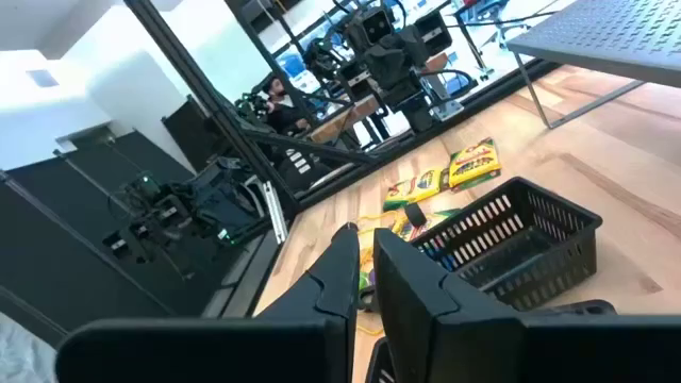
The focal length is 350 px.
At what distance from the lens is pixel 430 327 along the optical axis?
6.1 cm

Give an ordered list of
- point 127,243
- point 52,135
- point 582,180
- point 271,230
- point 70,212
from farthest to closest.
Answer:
point 52,135
point 70,212
point 271,230
point 127,243
point 582,180

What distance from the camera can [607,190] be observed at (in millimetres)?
329

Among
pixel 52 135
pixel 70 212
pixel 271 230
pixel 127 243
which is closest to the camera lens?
pixel 127 243

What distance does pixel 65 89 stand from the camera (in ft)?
10.646

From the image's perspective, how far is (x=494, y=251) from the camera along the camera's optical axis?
0.348 meters

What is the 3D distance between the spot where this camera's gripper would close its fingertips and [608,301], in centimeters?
23.9

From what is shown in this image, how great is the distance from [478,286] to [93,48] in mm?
4050

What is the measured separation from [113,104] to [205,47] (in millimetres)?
1108

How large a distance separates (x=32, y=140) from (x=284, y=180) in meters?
3.015

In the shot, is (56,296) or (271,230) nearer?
(271,230)

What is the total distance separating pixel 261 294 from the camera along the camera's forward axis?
586 millimetres

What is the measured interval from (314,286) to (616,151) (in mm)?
425

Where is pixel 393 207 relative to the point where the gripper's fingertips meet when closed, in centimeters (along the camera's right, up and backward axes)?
(7.7, -0.8, -45.3)

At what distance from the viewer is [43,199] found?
174.2cm

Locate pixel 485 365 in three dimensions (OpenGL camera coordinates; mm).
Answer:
(19, -22, -43)

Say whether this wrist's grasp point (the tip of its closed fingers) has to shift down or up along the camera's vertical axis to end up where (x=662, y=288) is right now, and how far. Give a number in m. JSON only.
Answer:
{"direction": "down", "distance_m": 0.049}

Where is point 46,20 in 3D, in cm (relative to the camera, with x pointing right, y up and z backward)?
(-261.0, 152.7, -307.3)

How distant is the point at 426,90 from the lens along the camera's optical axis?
69.5 cm

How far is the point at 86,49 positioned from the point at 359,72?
148.63 inches

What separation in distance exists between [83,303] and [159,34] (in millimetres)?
1544

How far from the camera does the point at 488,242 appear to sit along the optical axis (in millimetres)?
359

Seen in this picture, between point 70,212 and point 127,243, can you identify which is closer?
point 127,243

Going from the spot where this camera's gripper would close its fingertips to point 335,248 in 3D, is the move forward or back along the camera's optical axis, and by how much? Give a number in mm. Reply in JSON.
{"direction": "back", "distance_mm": 19}

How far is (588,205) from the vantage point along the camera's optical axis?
0.327 m

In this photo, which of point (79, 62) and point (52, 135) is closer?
point (52, 135)

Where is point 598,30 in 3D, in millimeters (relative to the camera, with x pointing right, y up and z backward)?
(244, 151, -322)
